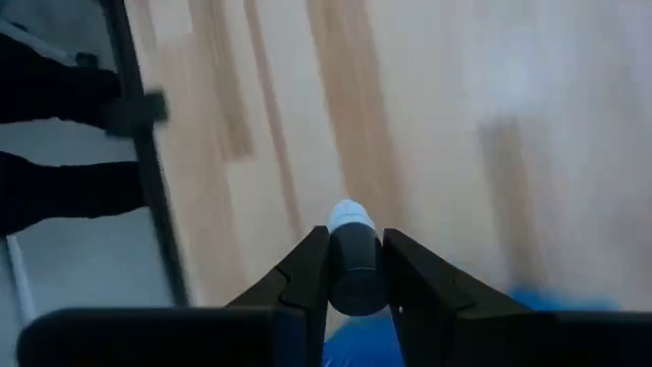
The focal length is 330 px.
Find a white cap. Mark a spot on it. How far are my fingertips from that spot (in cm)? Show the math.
Where the fingertips would meet: at (358, 242), depth ≈ 10.9 cm
White cap: at (349, 213), depth ≈ 11.1 cm
Forward = object depth - fingertip depth = 11.1 - 10.9 = 0.2 cm
Right of the fingertips ≈ -0.3 cm
Down from the fingertips ≈ -0.9 cm
Distance = √(forward² + right² + down²) = √(0.2² + (-0.3)² + (-0.9)²) = 1.0 cm
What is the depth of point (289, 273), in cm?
7.2
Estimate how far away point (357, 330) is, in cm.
20.9
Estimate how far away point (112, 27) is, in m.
0.260
